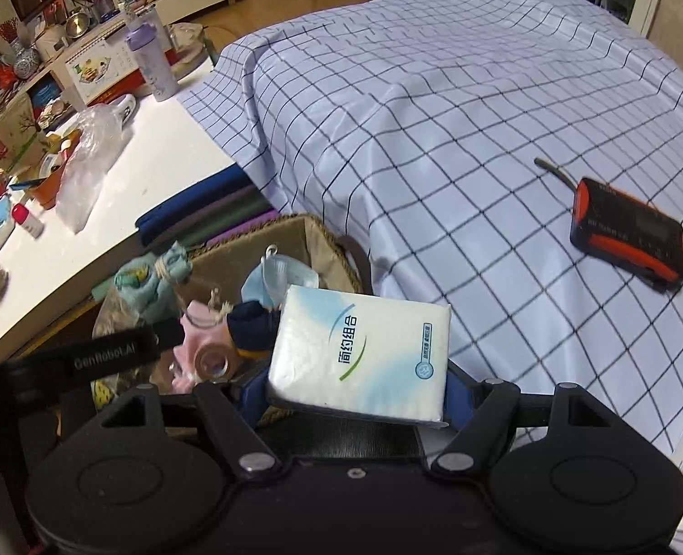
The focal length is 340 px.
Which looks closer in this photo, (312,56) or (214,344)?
(214,344)

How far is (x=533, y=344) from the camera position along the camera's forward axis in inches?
8.34

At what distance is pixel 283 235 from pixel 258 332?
0.358ft

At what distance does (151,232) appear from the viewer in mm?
431

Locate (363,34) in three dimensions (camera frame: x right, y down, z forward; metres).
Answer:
(0.030, -0.406, 0.462)

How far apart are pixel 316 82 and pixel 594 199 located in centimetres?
34.3

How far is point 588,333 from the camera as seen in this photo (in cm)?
19.8

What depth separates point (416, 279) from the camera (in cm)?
24.7

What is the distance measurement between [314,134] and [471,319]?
0.835ft

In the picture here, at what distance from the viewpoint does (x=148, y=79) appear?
1.796ft

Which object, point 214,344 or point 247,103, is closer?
point 214,344

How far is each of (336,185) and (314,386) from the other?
0.24m

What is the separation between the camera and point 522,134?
0.929 ft

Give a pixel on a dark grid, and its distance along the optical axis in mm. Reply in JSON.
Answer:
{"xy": [441, 165], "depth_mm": 284}

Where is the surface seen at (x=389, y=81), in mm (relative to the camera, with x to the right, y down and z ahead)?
(55, -232, 352)

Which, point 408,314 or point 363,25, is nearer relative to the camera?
point 408,314

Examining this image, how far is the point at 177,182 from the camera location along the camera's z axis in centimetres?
45.6

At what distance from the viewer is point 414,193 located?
27.8cm
